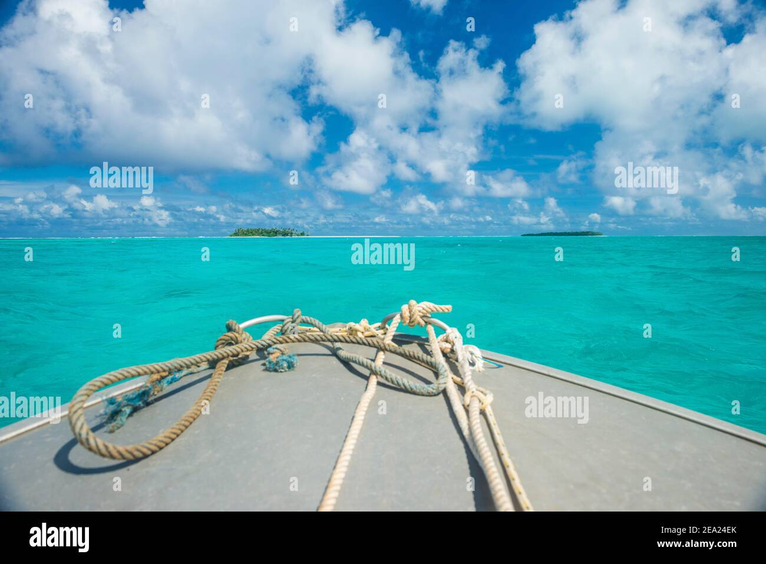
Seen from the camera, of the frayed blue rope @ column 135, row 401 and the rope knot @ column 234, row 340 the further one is the rope knot.
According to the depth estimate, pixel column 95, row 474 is twenty-four inches from the camera.
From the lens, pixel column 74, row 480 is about twenty-four inches away.
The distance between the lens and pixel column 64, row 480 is twenty-four inches.
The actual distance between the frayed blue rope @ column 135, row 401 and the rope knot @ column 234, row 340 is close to eight inches.
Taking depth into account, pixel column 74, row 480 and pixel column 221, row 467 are eight inches apart.
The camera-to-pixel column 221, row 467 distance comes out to twenty-five inches.
